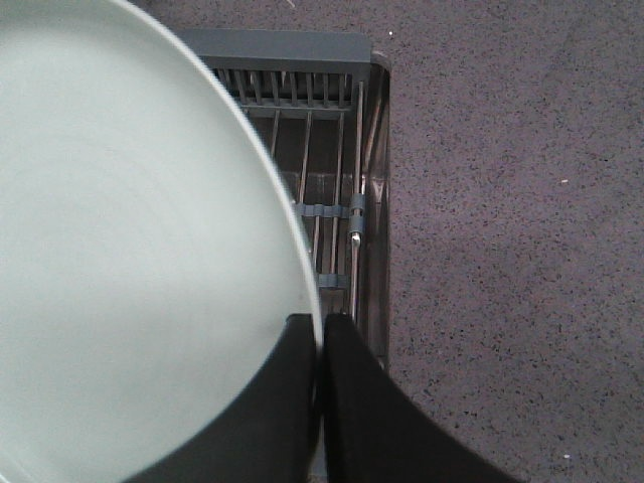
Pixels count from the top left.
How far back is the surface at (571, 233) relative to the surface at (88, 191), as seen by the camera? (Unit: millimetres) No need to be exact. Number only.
229
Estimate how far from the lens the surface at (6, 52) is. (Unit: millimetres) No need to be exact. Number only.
148
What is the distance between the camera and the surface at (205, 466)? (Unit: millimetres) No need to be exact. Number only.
60
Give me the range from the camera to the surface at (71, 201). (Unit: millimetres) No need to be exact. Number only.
155
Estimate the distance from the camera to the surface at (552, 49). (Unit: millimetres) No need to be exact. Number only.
469
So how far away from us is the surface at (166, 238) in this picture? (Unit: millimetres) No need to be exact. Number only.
148
